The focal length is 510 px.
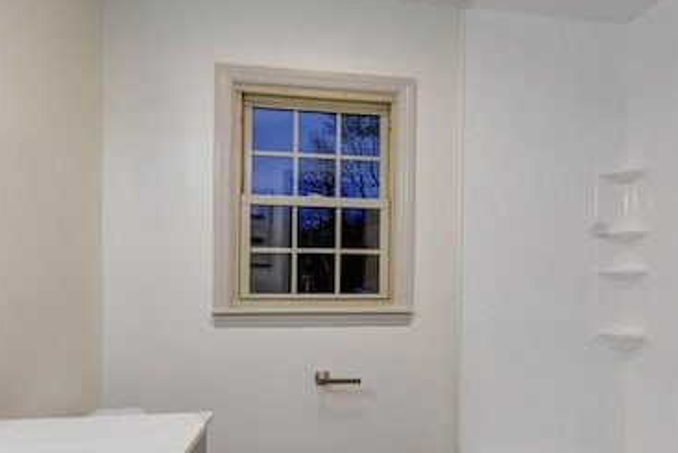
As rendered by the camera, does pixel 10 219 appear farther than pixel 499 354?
No

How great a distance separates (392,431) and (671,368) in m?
1.21

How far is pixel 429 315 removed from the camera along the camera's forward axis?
7.24 ft

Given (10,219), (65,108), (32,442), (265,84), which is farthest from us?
(265,84)

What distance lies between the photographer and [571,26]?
2308 millimetres

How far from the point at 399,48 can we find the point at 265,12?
0.59 metres

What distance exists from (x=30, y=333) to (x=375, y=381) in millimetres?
1246

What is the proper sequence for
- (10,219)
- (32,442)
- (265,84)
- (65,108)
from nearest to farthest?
1. (32,442)
2. (10,219)
3. (65,108)
4. (265,84)

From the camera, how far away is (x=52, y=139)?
5.93 feet

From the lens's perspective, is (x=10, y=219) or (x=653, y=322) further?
(x=653, y=322)

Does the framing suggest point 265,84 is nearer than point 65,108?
No

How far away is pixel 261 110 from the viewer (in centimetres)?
235

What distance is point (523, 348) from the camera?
2.18m

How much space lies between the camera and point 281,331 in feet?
7.11

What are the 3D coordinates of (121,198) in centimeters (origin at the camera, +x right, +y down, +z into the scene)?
(-85, -10, 219)

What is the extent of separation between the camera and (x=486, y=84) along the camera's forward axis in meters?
2.27

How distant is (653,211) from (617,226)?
0.18 metres

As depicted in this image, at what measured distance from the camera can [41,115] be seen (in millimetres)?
1746

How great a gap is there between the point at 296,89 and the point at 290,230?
604 millimetres

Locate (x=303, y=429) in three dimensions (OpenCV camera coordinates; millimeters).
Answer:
(-139, 872, 2128)

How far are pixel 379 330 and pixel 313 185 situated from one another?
2.32 ft

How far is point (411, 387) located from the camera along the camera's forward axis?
2166 mm

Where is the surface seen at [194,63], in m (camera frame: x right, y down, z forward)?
(-0.57, -0.65, 2.25)
